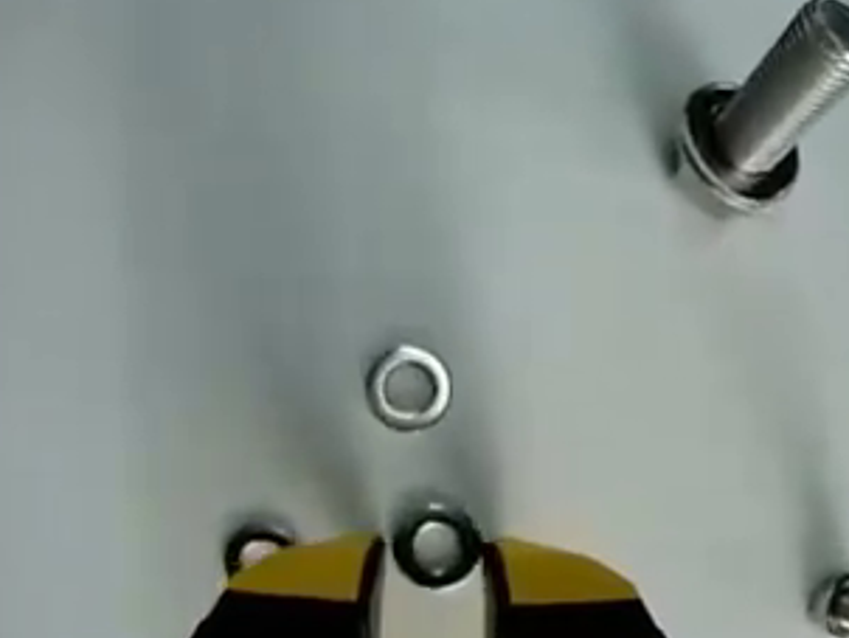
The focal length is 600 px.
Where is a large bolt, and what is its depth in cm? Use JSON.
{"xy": [737, 133], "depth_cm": 12.4}
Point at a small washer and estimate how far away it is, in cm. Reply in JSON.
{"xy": [406, 358], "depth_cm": 13.5}
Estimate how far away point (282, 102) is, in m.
0.16
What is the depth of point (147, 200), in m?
0.15
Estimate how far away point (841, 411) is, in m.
0.13
